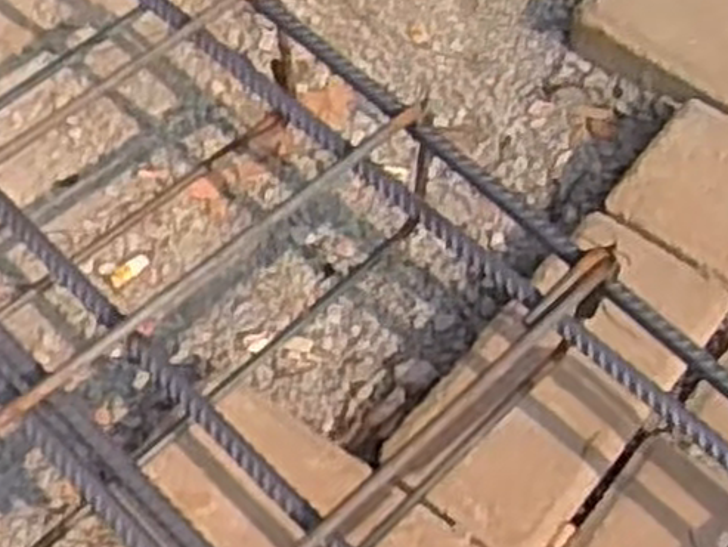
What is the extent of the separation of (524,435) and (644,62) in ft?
1.01

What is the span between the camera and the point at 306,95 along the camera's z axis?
2.721ft

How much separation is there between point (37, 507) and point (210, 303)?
0.521 ft

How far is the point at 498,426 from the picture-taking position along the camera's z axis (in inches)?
25.37

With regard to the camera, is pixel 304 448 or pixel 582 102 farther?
pixel 582 102

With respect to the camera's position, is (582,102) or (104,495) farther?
(582,102)

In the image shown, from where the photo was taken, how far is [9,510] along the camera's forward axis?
0.70 metres

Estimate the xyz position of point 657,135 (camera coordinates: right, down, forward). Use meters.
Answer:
(0.191, -0.090, 0.738)

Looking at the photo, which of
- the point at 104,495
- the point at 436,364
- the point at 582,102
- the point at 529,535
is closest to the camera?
the point at 104,495

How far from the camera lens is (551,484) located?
0.62m

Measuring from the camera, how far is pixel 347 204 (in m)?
0.78

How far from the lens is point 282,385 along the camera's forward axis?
2.330 ft

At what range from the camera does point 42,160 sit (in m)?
0.82

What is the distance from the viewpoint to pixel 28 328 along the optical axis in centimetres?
76.1

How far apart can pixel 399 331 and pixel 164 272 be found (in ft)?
0.53

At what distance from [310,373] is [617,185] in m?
0.23

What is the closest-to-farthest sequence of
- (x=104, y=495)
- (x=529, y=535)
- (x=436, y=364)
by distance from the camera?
(x=104, y=495) < (x=529, y=535) < (x=436, y=364)

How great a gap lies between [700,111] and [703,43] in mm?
79

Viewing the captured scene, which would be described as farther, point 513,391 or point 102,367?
point 102,367

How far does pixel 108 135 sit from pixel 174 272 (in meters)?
0.13

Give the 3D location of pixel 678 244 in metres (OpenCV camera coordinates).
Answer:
(0.194, -0.018, 0.700)

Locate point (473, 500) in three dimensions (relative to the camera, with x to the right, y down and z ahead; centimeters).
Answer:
(5.9, 12.2, 62.4)

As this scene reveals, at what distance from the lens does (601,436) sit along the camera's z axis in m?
0.64
